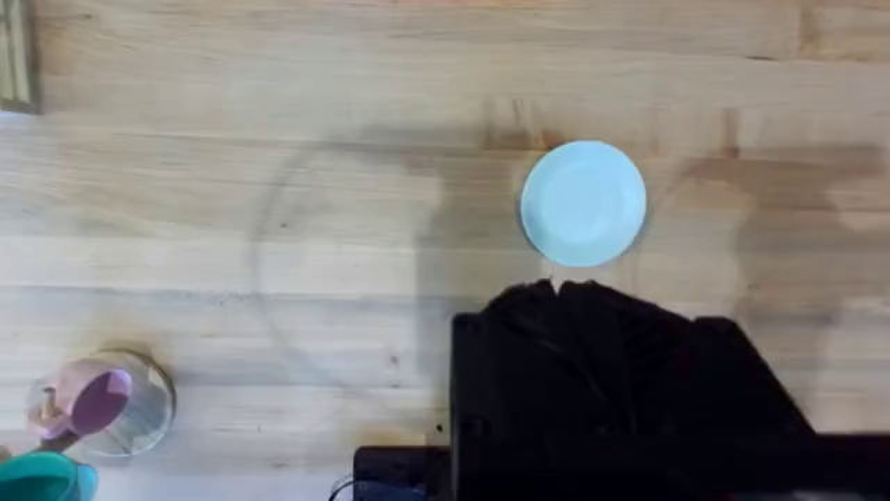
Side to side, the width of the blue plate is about 115 mm.
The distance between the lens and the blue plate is 463 mm.
